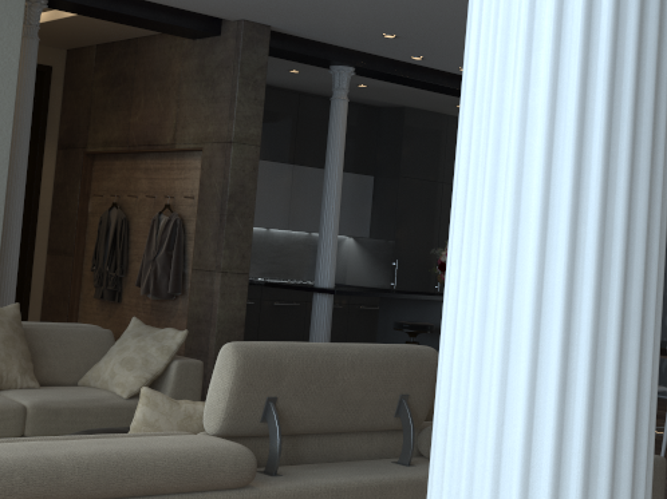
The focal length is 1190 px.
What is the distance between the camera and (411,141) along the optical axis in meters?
13.5

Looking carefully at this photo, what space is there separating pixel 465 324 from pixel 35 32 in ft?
26.8

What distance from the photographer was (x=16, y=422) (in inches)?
229

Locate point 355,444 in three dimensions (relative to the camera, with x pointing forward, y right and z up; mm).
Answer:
(3624, 68, -589)

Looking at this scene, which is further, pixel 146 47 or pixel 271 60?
pixel 271 60

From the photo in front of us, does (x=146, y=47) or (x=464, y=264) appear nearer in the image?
(x=464, y=264)

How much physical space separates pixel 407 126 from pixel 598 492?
1270 cm

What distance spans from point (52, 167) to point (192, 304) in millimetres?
2797

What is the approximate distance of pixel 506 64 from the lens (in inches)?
35.3

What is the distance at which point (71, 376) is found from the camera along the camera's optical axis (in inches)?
259

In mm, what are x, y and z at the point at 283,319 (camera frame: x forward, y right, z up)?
(12452, -519, -721)

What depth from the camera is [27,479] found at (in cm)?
267

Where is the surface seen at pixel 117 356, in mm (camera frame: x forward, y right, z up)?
(6458, -1157, -571)

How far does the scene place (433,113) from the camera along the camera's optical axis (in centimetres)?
1370

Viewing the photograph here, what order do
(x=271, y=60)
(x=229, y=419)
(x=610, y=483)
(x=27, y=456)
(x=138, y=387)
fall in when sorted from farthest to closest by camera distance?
1. (x=271, y=60)
2. (x=138, y=387)
3. (x=229, y=419)
4. (x=27, y=456)
5. (x=610, y=483)

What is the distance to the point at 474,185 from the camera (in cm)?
91

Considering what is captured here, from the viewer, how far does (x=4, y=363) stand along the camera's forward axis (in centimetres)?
618

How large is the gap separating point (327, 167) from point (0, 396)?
4971mm

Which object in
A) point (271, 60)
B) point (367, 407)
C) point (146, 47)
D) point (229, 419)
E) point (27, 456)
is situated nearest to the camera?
point (27, 456)

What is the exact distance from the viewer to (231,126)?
9221 mm

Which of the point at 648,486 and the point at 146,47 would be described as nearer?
the point at 648,486

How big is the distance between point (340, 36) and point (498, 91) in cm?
883

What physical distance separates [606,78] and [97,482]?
2.15 meters
